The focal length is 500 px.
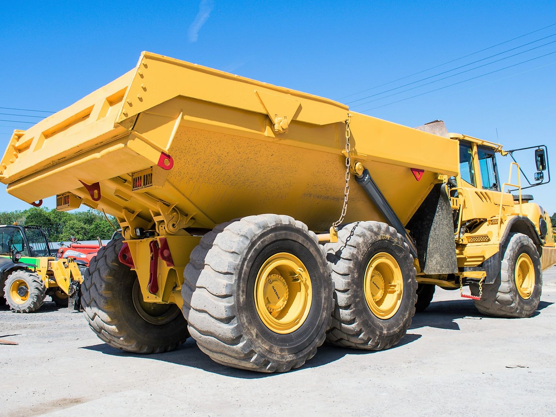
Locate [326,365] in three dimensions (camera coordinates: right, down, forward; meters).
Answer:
(0.46, 1.49, 4.70)

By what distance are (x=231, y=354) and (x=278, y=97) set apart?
2401mm

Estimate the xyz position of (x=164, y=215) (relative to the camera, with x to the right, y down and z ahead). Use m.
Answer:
(-1.12, 0.07, 4.89)

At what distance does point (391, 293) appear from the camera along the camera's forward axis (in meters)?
5.79

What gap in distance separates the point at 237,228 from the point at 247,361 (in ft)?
3.71

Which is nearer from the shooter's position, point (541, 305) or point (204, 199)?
point (204, 199)

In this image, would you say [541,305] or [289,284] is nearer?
[289,284]

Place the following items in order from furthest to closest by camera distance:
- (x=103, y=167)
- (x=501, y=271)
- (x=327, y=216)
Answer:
1. (x=501, y=271)
2. (x=327, y=216)
3. (x=103, y=167)

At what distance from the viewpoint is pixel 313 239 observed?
16.2 feet

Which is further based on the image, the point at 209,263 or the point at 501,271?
the point at 501,271

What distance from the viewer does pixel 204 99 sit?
13.8 ft

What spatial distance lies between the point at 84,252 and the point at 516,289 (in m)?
13.3

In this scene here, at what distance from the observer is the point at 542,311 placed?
855cm

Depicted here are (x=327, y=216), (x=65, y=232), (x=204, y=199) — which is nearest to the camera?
(x=204, y=199)

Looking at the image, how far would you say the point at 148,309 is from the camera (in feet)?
19.1

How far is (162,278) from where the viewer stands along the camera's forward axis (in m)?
5.02

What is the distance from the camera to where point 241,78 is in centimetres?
450

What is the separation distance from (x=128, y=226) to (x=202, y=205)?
3.44ft

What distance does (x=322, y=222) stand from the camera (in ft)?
20.9

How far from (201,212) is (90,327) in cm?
204

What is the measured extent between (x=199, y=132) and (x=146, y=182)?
63cm

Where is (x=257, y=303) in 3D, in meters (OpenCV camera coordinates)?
(-0.18, 0.84, 4.38)

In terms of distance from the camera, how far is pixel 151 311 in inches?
230
